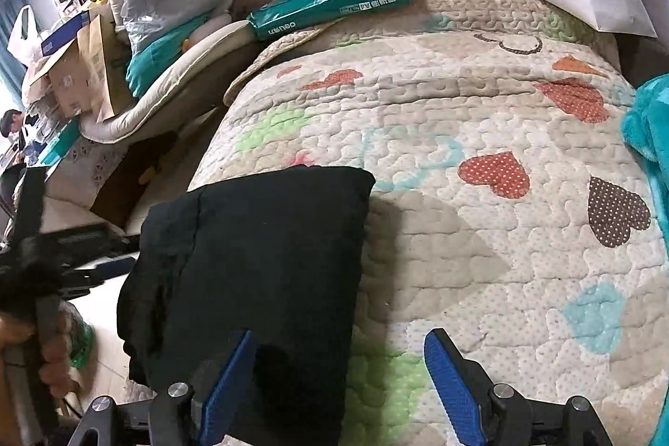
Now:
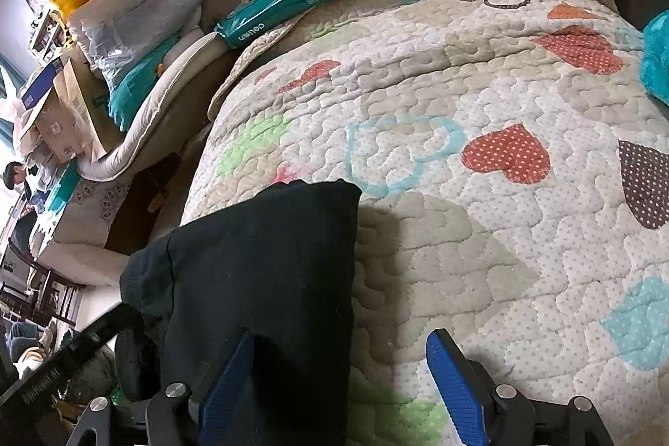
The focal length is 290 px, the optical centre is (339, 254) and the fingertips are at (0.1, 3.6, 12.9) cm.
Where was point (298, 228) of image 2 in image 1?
[327, 199]
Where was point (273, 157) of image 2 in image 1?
[293, 144]
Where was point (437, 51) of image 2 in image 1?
[451, 81]
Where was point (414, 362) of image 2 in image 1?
[405, 323]
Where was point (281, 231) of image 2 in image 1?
[312, 200]
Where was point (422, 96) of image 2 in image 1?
[432, 116]
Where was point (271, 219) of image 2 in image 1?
[299, 189]
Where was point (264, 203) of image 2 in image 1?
[294, 174]
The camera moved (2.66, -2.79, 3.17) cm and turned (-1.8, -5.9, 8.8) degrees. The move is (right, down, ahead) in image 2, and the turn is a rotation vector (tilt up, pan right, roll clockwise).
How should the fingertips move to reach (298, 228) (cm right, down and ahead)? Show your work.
Match in image 1: (327, 199)
Lens distortion: small
Without the rotation = (327, 199) rotated by (1.8, 5.9, -8.8) degrees = (348, 190)
Disparity in x = 348 - 298 = 50 px
Pixels from centre = 348 - 339 = 9 px
Depth = (focal length · move right - pixels from centre · move ahead) / disparity = (290 · 2.66 - 9 · 3.17) / 50 = (771.4 - 28.53) / 50 = 742.87 / 50 = 14.9 cm
Right of the camera = (x - centre x) · depth / focal length = (298 - 339) · 14.9 / 290 = -2.1 cm
Down from the camera = (y - centre y) · depth / focal length = (228 - 254) · 14.9 / 290 = -1.3 cm
From the fingertips = (right, down, depth) - fingertips = (-2.1, -1.3, 14.9) - (0.1, 3.6, 12.9) = (-2.2, -4.9, 2.0) cm
Between the fingers? no
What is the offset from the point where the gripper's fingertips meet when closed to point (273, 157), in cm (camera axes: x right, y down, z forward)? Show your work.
Match in image 1: (293, 144)
Lens distortion: small
Without the rotation = (293, 144) rotated by (1.8, 5.9, -8.8) degrees = (306, 141)
Disparity in x = 306 - 273 = 33 px
Pixels from centre = 306 - 339 = -33 px
Depth = (focal length · move right - pixels from centre · move ahead) / disparity = (290 · 2.66 - (-33) · 3.17) / 33 = (771.4 - (-104.61)) / 33 = 876.01 / 33 = 26.5 cm
Right of the camera ≈ -6.5 cm
Down from the camera ≈ -9.4 cm
From the fingertips = (right, down, depth) - fingertips = (-6.5, -9.4, 26.5) - (0.1, 3.6, 12.9) = (-6.6, -13.0, 13.6) cm
Between the fingers? no
